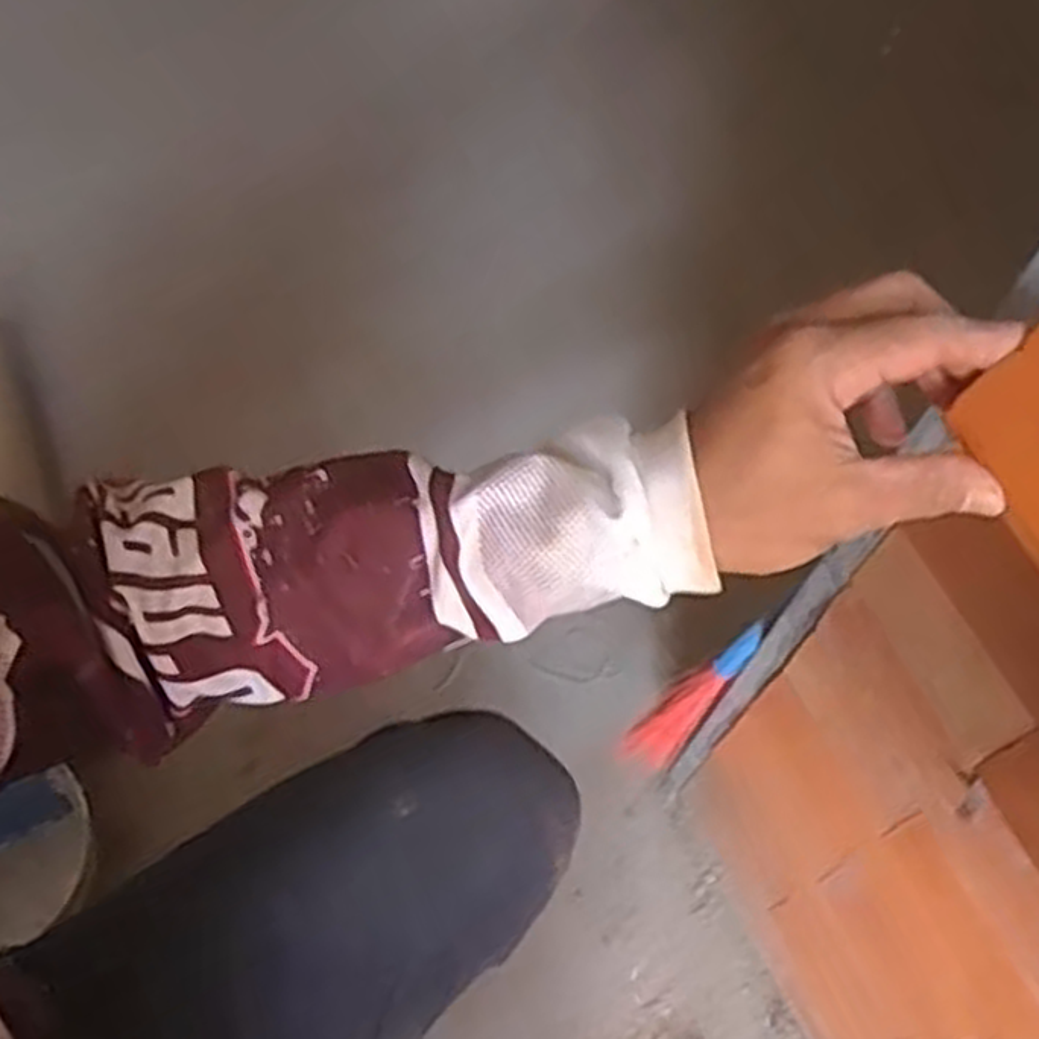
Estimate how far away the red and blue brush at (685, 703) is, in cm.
75.4
